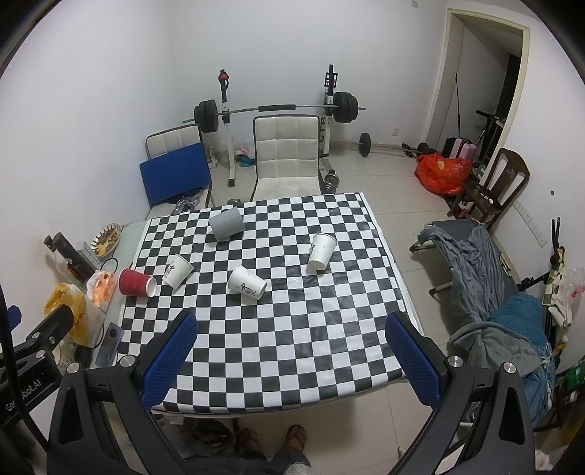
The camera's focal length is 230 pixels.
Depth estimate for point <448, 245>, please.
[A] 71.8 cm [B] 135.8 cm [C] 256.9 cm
B
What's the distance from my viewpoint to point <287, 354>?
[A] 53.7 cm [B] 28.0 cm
A
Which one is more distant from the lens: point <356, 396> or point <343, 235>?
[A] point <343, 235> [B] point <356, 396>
A
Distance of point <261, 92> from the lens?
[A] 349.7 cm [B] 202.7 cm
B
